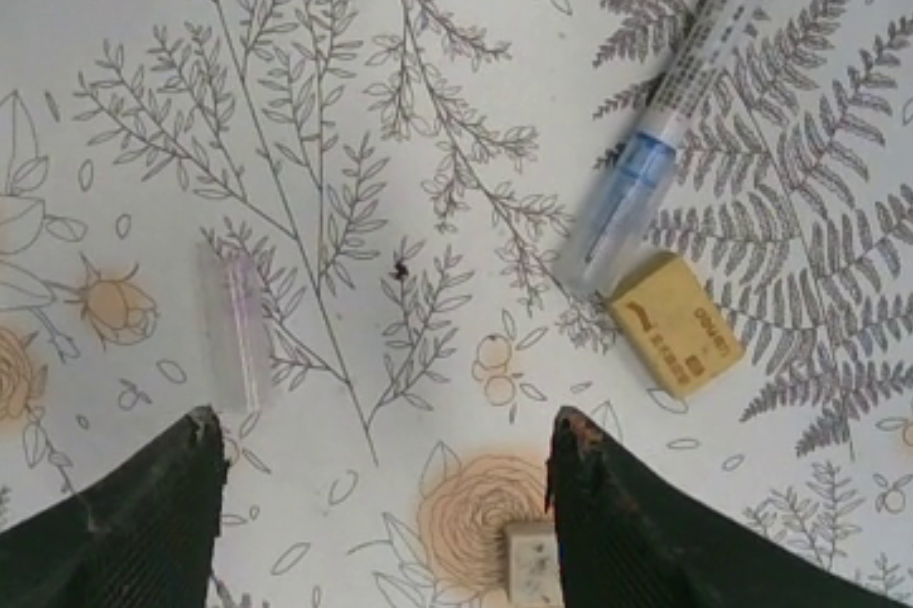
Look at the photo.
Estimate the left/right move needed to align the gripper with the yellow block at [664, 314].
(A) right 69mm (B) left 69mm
A
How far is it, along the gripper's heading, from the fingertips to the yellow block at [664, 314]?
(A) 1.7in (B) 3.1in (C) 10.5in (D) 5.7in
B
